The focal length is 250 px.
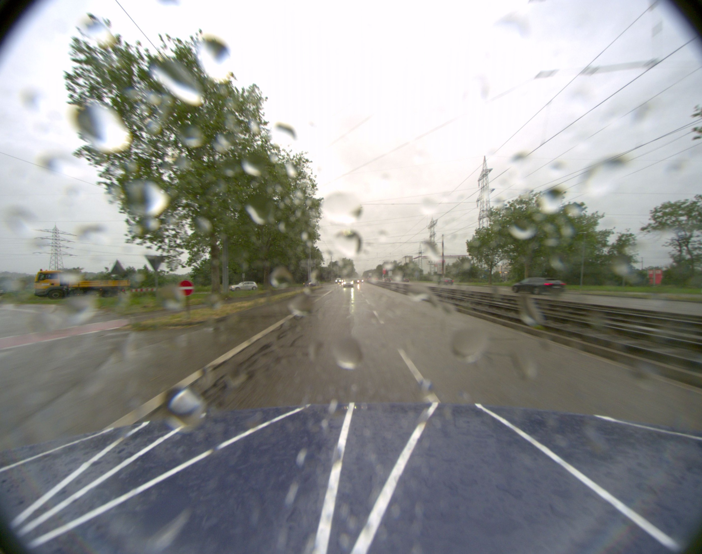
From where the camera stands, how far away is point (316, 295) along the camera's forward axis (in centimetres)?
2341

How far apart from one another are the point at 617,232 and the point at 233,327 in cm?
6468

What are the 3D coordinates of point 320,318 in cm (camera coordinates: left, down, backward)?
(129, 160, -1007)

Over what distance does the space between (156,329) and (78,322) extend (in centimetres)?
642

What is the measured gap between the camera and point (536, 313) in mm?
10071

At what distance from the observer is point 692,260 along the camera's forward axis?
37.4 m

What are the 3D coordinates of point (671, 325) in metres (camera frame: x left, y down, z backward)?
(-10.11, 1.43, -7.80)

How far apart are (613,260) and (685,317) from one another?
4778 centimetres

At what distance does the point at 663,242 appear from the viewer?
37.7 metres

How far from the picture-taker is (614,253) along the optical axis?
146 ft

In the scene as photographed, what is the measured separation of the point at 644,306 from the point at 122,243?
2889 centimetres

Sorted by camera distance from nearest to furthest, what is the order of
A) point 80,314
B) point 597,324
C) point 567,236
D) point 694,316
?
point 597,324 → point 694,316 → point 80,314 → point 567,236

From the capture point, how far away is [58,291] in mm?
24831

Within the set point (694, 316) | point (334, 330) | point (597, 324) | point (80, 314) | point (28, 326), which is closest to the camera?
point (334, 330)

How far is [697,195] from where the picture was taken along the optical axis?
35.0 m

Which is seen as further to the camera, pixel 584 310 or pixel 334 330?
pixel 584 310

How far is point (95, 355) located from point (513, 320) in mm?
12855

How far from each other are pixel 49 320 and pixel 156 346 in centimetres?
1072

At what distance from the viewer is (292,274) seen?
62.5 m

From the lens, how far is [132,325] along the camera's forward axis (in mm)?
9564

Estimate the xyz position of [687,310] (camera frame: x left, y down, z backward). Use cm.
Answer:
(-1567, 144, -1152)

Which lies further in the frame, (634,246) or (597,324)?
(634,246)

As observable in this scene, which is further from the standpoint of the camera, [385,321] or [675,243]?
[675,243]
